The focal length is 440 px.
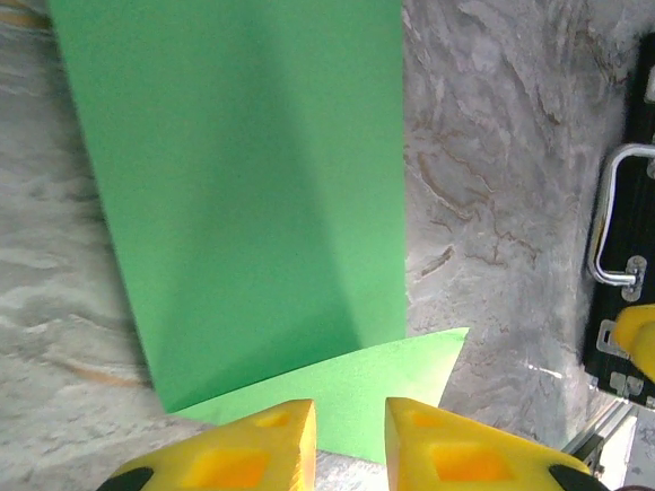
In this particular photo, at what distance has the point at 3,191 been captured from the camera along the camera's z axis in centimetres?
8.8

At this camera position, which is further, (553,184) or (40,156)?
(553,184)

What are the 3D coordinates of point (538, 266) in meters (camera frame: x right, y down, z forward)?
(0.132, 0.013, 0.272)

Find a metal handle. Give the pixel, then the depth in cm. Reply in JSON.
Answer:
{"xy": [607, 208], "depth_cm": 31.6}

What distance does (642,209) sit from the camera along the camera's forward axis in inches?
12.70

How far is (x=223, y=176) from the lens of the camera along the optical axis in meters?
0.12

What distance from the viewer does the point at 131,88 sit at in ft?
0.33

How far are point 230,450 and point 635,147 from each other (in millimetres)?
348

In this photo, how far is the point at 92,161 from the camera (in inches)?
3.84

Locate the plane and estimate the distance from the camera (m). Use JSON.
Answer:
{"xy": [247, 189], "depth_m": 0.124}

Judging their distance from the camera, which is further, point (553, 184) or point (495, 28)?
point (553, 184)

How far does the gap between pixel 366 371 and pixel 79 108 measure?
0.392 ft

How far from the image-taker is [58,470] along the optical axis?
10.4cm

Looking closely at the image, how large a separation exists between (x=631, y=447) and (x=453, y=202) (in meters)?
0.65

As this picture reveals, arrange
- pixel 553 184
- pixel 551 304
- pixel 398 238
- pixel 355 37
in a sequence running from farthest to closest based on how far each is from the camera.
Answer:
1. pixel 551 304
2. pixel 553 184
3. pixel 398 238
4. pixel 355 37

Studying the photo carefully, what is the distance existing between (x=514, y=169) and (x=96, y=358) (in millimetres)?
206

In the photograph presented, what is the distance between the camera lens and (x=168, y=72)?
0.345 feet

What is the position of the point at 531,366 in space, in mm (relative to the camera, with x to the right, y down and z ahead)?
(139, 83, 295)

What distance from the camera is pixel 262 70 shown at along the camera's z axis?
0.12 metres
